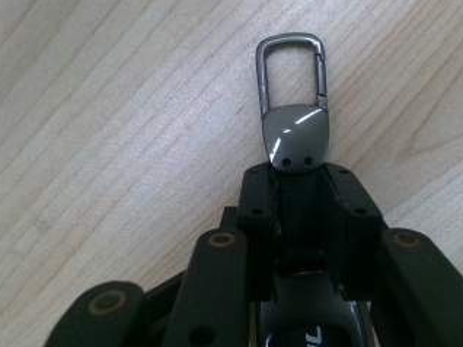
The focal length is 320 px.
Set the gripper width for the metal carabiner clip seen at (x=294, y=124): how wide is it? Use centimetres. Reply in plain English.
The breadth of the metal carabiner clip seen at (x=294, y=124) is about 2.1 centimetres.
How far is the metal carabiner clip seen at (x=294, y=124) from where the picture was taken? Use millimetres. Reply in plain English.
The distance between the lens and the metal carabiner clip seen at (x=294, y=124) is 84 millimetres.
